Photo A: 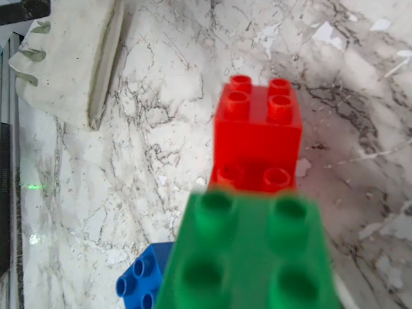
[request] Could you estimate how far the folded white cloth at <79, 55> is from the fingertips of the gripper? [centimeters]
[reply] About 28.7 cm.
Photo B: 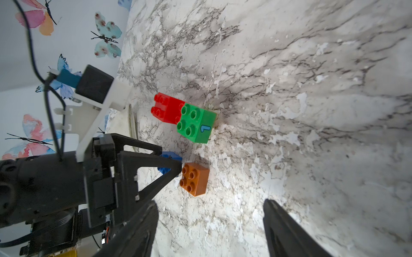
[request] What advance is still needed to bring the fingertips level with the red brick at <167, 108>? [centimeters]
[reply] About 10.2 cm.
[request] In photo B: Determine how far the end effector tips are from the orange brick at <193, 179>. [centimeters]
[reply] About 8.8 cm.
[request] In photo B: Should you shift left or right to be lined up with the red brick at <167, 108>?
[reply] Left.
